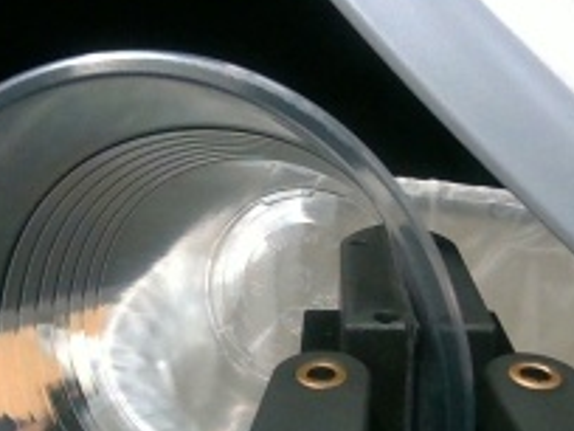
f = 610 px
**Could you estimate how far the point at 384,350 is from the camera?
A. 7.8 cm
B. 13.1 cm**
A

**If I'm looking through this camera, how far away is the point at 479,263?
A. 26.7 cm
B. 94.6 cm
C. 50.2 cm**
A

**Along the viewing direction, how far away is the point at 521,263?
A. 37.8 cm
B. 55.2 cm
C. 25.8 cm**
C

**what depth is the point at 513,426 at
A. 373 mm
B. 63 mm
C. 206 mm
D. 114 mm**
B

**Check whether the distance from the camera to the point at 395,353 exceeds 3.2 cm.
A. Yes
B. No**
A

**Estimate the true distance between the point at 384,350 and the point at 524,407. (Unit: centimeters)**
2.0 cm.

